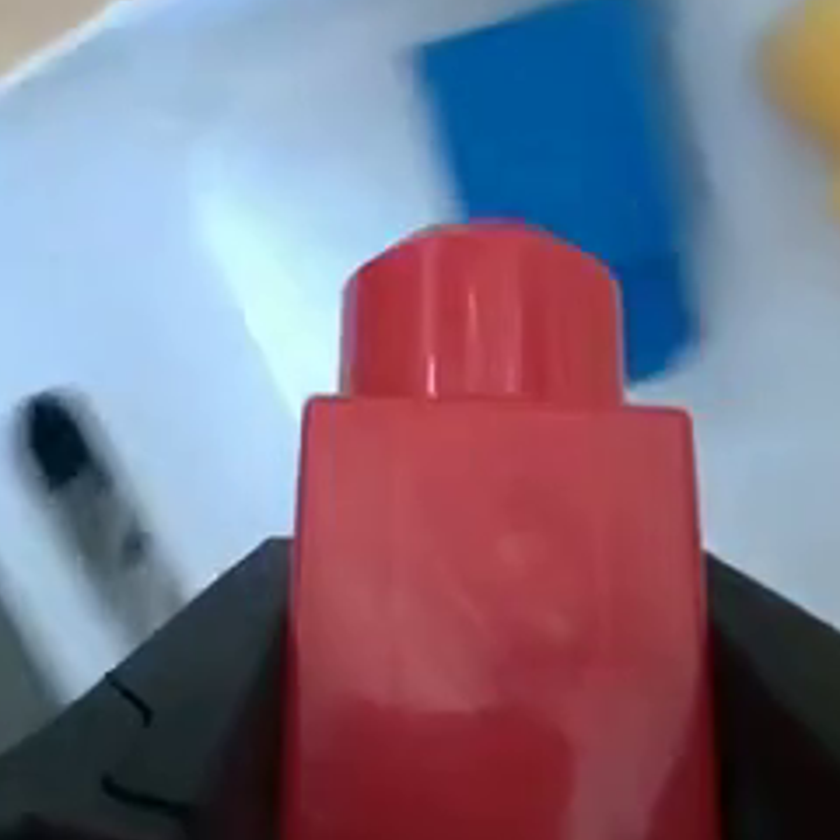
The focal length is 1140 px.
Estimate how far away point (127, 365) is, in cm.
20.7
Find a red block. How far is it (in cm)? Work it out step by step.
Pixel: (502, 708)
Opposite edges: (297, 562), (703, 577)
Size in the image = sqrt((703 - 297)^2 + (577 - 562)^2) = 406 px
Actual size: about 3.0 cm
Distance = focal length * actual size / size in the image = 1140 * 3.0 / 406 = 8.4 cm
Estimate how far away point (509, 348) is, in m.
0.09
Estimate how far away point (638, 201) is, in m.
0.16
